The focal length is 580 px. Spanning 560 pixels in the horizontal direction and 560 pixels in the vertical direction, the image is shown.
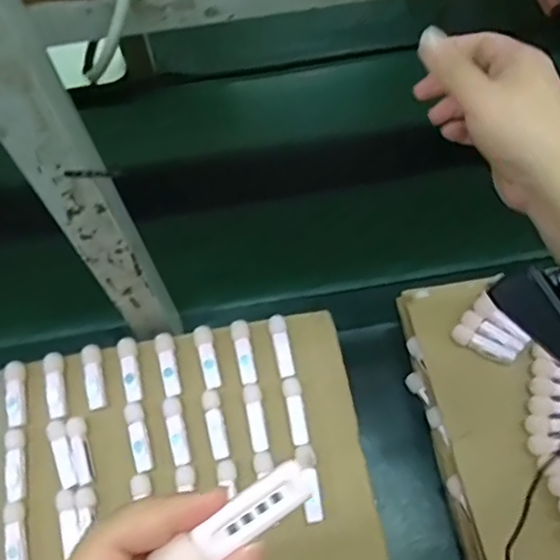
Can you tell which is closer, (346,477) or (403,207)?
(346,477)

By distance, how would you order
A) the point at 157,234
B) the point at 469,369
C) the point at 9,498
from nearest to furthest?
1. the point at 9,498
2. the point at 469,369
3. the point at 157,234

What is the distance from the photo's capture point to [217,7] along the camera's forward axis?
0.343 meters

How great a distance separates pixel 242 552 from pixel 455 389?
17.10 inches

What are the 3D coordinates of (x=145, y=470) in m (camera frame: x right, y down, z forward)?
(-0.125, 0.177, 0.541)

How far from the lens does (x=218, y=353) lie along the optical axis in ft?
1.922

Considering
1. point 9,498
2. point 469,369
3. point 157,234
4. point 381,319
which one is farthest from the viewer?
point 157,234

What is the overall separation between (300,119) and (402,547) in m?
0.577

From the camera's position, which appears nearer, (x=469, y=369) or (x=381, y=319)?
(x=469, y=369)

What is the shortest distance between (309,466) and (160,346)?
18.7 cm

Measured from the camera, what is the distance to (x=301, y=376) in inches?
22.77

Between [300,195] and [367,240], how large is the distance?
0.123m

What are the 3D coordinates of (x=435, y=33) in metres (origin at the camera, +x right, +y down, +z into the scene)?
(0.090, -0.143, 0.336)

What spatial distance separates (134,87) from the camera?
877 millimetres

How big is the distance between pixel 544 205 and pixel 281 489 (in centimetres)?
22.1

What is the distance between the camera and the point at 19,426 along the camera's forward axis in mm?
558

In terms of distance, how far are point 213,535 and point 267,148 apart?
71.3 cm

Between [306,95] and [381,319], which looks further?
[306,95]

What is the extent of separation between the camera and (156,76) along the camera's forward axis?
2.894 feet

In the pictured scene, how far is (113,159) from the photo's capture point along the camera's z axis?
888 millimetres

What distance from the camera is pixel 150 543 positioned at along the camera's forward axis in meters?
0.198

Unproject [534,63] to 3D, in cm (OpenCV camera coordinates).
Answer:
(14.7, -12.5, 33.6)

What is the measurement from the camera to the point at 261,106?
88.9 centimetres
